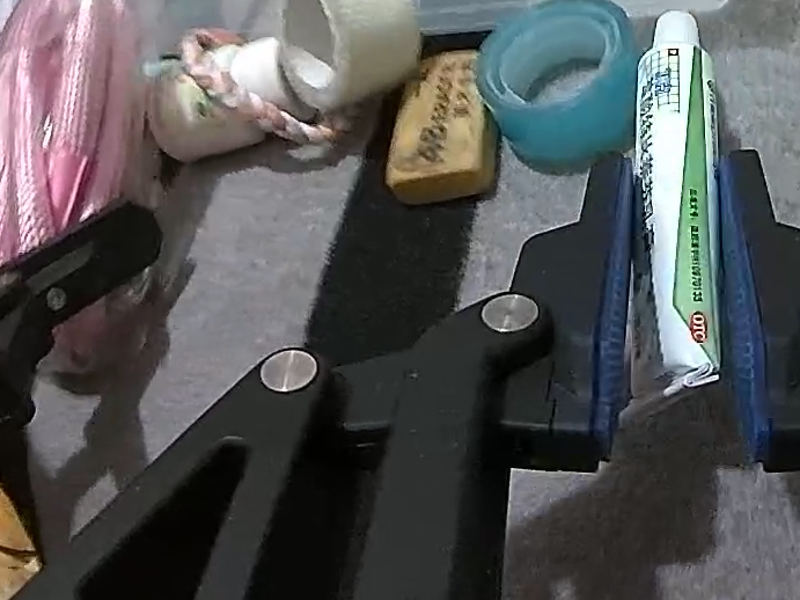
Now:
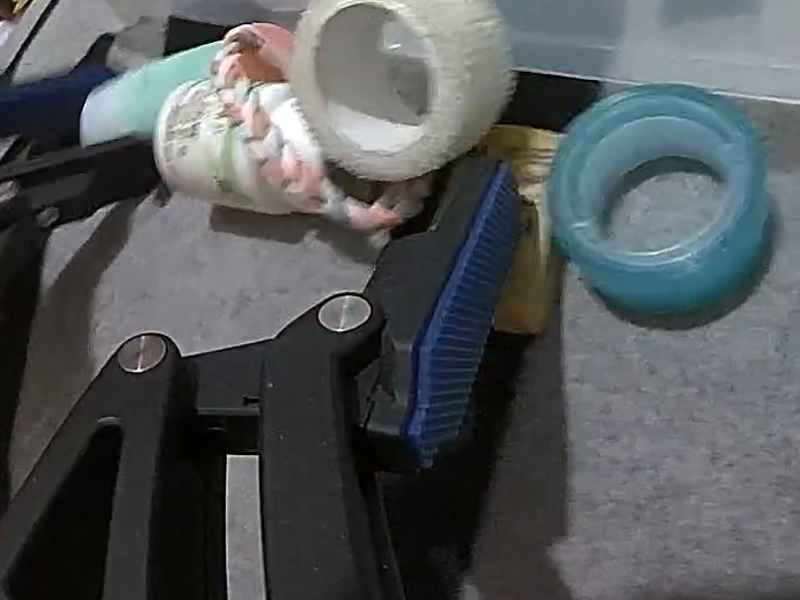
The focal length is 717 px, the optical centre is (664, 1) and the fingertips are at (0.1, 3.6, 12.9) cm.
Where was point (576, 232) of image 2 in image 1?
[501, 100]
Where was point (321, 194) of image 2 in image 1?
[284, 121]
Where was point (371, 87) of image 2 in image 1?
[319, 46]
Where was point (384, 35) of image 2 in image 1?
[323, 10]
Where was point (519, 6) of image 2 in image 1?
out of view
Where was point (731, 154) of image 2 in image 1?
[605, 32]
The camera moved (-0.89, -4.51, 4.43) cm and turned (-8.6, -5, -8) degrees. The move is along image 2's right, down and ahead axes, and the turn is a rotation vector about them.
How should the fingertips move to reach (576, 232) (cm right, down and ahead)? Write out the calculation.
Same point in image 1: (501, 100)
Lens distortion: small
Corrected for the turn = (501, 100) rotated by (8.6, 5, 8) degrees = (562, -27)
Parallax in y = -27 - 232 = -259 px
Pixels from centre = -27 - 1 = -28 px
Depth = (focal length * move down - pixels from centre * move ahead) / parallax = (717 * (-4.51) - (-28) * 4.43) / (-259) = (-3233.67 - (-124.04)) / (-259) = -3109.63 / (-259) = 12.0 cm
Right of the camera = (x - centre x) * depth / focal length = (576 - 664) * 12.0 / 717 = -1.5 cm
Down from the camera = (y - centre y) * depth / focal length = (232 - 1) * 12.0 / 717 = 3.9 cm
Offset = (right, down, depth) - fingertips = (-1.5, 3.9, 12.0) - (0.1, 3.6, 12.9) = (-1.6, 0.3, -0.9) cm
Between the fingers? yes
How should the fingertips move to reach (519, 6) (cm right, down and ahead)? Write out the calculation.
Same point in image 1: out of view, so can't triangulate
Depth: about 13.9 cm
Right of the camera = (x - centre x) * depth / focal length = (519 - 664) * 13.9 / 717 = -2.8 cm
Down from the camera = (y - centre y) * depth / focal length = (6 - 1) * 13.9 / 717 = 0.1 cm
Offset = (right, down, depth) - fingertips = (-2.8, 0.1, 13.9) - (0.1, 3.6, 12.9) = (-2.9, -3.5, 1.0) cm
Between the fingers? no
